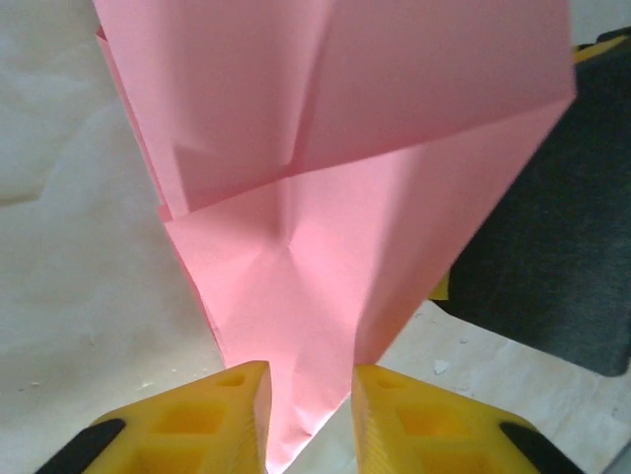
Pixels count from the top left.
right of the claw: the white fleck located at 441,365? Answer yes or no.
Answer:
yes
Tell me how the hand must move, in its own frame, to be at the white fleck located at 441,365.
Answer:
right 5.5 cm, down 4.8 cm and forward 5.6 cm
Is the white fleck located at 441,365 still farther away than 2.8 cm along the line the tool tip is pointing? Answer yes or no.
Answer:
yes
